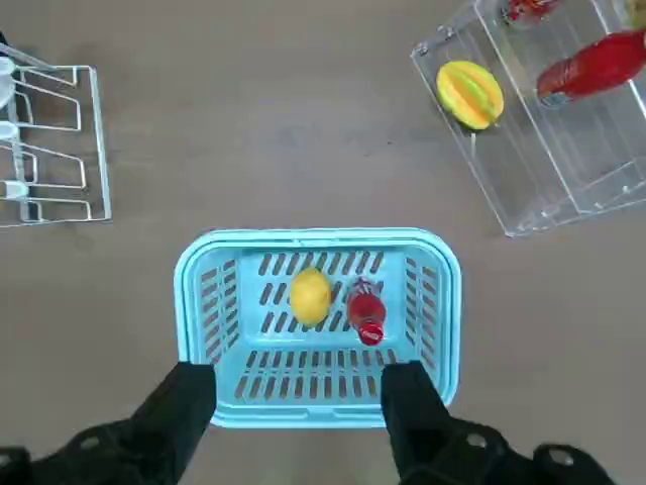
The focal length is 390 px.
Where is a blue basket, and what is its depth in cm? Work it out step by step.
Pixel: (314, 236)
Edge pixels: (176, 328), (460, 328)
Size in pixels = 460 − 176 = 284 px
Real size ≈ 32.4 cm
Depth = focal length × real size ÷ size in pixels = 390 × 32.4 ÷ 284 = 44.5 cm
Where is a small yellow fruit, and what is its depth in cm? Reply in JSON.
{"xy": [310, 295], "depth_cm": 56.3}
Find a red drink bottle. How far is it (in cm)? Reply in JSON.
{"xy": [365, 310], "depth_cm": 47.3}
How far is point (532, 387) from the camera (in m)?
0.637
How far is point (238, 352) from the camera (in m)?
0.588
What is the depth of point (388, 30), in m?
0.563
